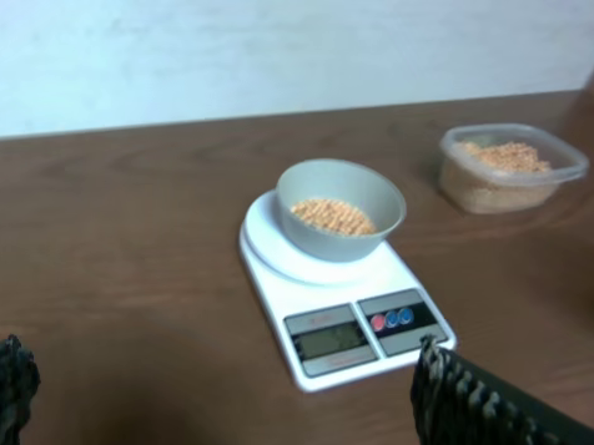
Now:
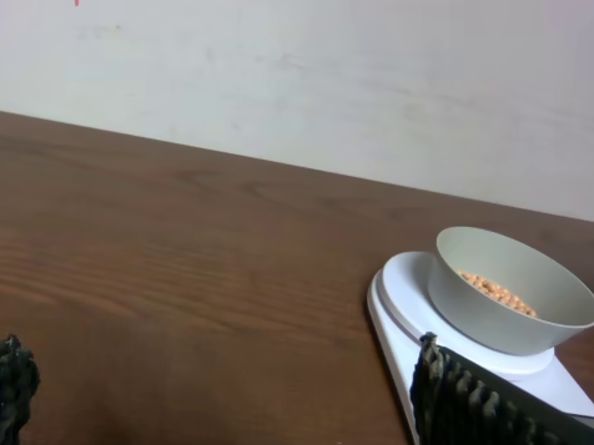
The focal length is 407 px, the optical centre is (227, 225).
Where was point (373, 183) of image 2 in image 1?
[238, 121]
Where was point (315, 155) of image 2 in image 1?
[177, 109]
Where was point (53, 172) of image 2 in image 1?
out of view
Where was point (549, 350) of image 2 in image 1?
[382, 243]
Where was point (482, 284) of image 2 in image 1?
[326, 206]
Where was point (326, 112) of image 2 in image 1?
[174, 67]
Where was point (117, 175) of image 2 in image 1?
out of view
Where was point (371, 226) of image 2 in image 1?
[239, 168]
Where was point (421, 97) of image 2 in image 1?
[257, 31]
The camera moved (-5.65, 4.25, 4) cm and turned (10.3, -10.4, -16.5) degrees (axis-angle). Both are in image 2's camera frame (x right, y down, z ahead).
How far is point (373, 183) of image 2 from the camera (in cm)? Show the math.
Same point in image 1: (238, 121)
Lens distortion: small
With the camera's turn undone = (238, 121) rotated by (-10.3, 10.4, 16.5) degrees = (330, 212)
Shift in x = 330 - 373 = -43 px
Pixels from centre = 330 - 227 = 103 px
Depth = (focal length * move right - pixels from centre * move ahead) / shift = (407 * (-5.65) - 103 * 4) / (-43) = (-2299.55 - 412) / (-43) = -2711.55 / (-43) = 63.1 cm
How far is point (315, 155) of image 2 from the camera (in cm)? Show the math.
Same point in image 1: (177, 109)
Lens distortion: small
With the camera's turn undone = (177, 109) rotated by (-10.3, 10.4, 16.5) degrees = (274, 186)
Shift in x = 274 - 315 = -41 px
Pixels from centre = 274 - 227 = 47 px
Depth = (focal length * move right - pixels from centre * move ahead) / shift = (407 * (-5.65) - 47 * 4) / (-41) = (-2299.55 - 188) / (-41) = -2487.55 / (-41) = 60.7 cm
